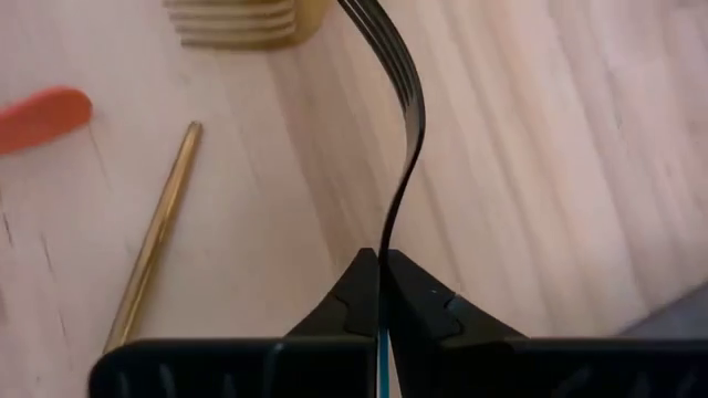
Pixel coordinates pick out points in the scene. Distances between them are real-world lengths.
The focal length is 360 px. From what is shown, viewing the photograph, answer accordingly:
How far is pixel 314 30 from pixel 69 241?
0.403ft

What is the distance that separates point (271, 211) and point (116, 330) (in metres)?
0.069

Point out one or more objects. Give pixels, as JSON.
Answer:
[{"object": "dark fork", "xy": [414, 126]}]

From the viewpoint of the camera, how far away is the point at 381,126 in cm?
15.4

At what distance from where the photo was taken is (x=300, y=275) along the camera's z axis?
0.143 m

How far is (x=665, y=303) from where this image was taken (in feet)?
0.597

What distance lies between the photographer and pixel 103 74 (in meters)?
0.132

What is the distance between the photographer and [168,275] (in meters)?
0.132

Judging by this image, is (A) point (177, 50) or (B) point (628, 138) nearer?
(A) point (177, 50)

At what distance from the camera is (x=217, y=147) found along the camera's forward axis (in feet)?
0.456

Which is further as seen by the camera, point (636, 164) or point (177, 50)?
point (636, 164)

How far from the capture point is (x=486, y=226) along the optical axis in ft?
0.533

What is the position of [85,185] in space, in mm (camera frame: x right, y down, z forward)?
(-96, -6, 128)

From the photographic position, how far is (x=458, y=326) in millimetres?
62

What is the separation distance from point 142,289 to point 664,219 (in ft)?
0.811

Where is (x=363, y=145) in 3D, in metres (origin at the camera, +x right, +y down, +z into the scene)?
(0.005, -0.024, 0.152)

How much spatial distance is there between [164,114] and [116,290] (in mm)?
67

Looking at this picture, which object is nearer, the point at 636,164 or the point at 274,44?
the point at 274,44
